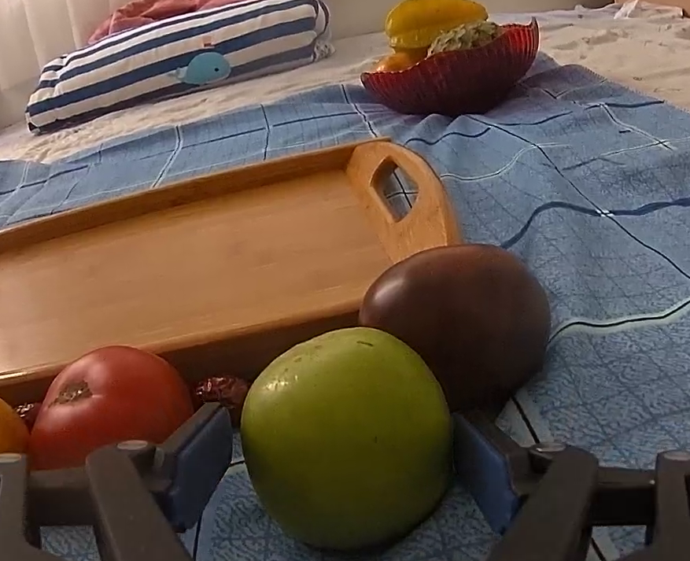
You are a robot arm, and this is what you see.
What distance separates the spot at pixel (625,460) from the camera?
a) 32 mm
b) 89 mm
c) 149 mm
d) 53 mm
c

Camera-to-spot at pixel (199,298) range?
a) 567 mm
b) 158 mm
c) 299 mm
c

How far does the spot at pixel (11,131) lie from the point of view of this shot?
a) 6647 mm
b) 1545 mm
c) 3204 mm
b

